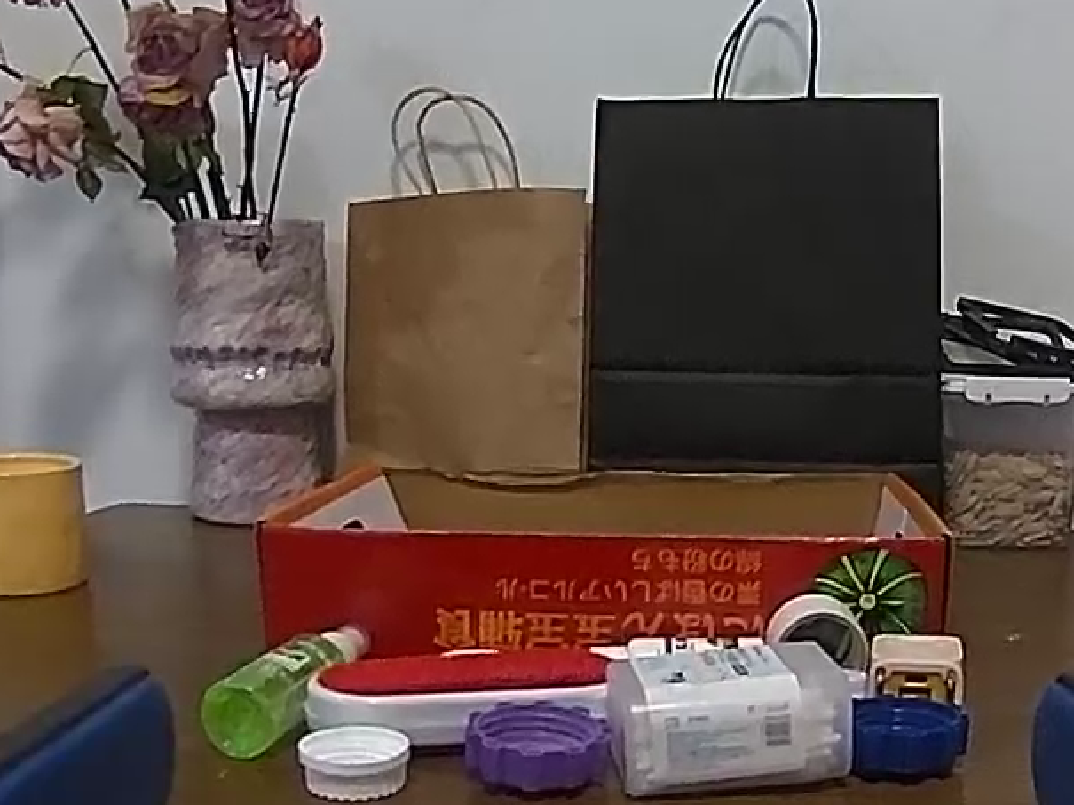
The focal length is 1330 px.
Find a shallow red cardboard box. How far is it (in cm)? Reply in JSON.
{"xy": [608, 589], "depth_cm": 60.0}
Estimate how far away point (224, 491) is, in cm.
102.2
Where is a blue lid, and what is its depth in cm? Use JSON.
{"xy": [909, 734], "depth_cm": 47.2}
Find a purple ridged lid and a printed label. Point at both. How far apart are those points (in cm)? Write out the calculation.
Purple ridged lid: pixel (540, 749), depth ≈ 46.8 cm
Printed label: pixel (732, 722), depth ≈ 46.2 cm
Offset across the image ≈ 7.0 cm
Depth offset = 46.8 - 46.2 = 0.6 cm
Distance = sqrt(offset across the image^2 + depth offset^2) = sqrt(7.0^2 + 0.6^2) = 7.0 cm
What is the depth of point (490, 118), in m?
1.083
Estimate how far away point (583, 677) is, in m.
0.525
